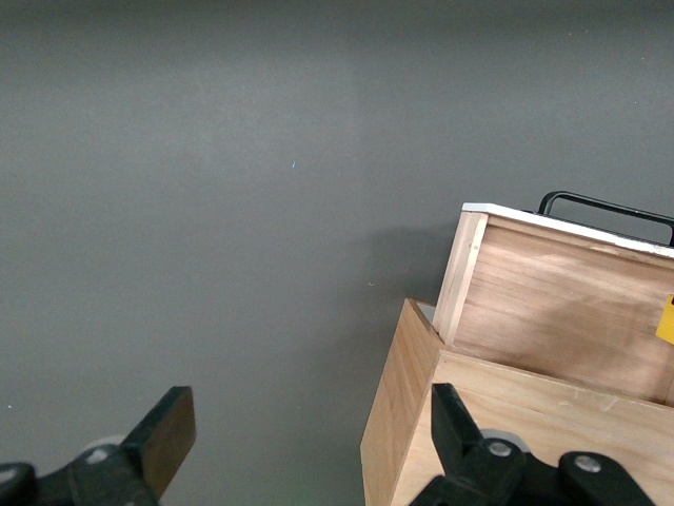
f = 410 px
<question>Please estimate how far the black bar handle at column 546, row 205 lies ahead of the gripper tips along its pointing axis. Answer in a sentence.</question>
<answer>The approach-axis offset between the TCP and the black bar handle at column 546, row 205 is 285 mm.</answer>
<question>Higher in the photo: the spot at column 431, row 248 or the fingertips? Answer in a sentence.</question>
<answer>In the photo, the spot at column 431, row 248 appears higher than the fingertips.</answer>
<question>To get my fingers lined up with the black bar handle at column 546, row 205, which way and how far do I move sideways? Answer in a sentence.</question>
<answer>I need to move sideways to line up with the black bar handle at column 546, row 205, and the move is 233 mm right.</answer>
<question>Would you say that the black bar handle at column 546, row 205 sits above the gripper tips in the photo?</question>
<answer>Yes.</answer>
